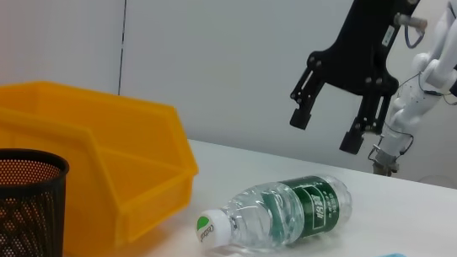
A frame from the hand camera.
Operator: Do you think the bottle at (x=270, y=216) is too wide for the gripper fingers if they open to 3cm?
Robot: Yes
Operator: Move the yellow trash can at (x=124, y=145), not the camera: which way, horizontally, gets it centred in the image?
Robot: Right
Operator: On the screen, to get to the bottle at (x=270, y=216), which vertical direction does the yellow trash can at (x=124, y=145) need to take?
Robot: Down
